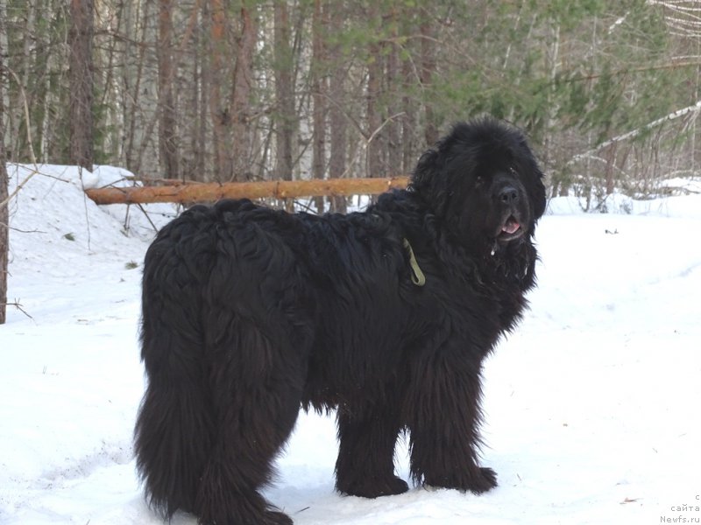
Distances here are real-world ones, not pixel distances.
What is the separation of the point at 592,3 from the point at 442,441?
9.90m

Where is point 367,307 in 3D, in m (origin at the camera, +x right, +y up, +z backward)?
(0.09, -0.23, -4.06)

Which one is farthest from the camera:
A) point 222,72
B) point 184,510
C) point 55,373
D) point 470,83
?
point 222,72

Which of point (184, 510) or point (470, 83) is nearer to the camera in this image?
point (184, 510)

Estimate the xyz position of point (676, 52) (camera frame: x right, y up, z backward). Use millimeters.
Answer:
(7018, 4543, -17266)

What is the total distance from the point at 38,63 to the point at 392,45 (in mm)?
7838

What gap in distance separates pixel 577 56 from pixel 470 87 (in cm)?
1576

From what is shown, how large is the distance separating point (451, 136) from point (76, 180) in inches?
504

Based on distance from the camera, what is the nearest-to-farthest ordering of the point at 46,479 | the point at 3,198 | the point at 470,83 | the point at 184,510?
the point at 184,510, the point at 46,479, the point at 3,198, the point at 470,83

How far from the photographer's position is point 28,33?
35.5 feet

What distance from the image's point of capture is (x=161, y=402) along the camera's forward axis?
143 inches

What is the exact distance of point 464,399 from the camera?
4.26 m

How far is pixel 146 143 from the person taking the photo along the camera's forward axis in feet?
66.4

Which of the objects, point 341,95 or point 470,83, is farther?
point 341,95

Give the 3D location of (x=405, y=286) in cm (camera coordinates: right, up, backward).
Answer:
(29, -13, -417)

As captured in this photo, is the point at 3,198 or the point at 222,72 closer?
the point at 3,198

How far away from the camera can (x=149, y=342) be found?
12.2ft

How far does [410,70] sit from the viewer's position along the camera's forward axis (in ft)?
52.7

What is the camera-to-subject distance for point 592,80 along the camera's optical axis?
14.6 m

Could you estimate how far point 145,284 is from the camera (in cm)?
376

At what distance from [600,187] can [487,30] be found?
4.66 m

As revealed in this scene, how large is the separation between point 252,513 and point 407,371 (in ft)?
3.66

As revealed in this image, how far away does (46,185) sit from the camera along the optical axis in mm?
15195
